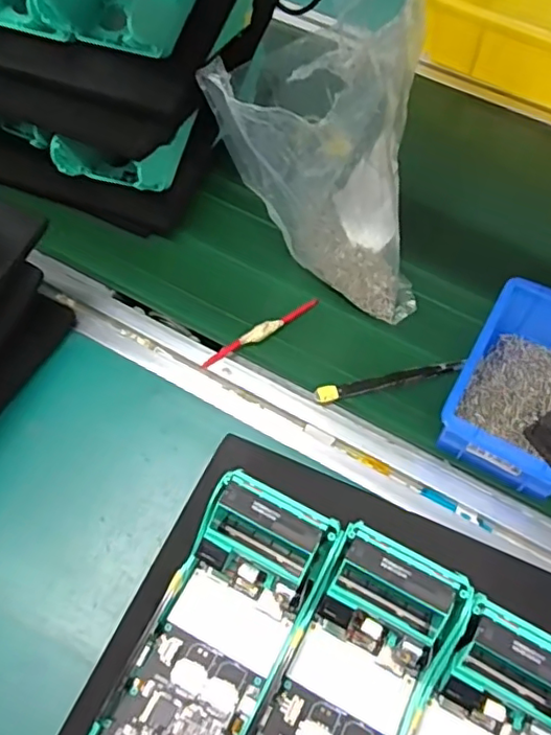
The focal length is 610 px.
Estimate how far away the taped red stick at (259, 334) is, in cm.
48.3
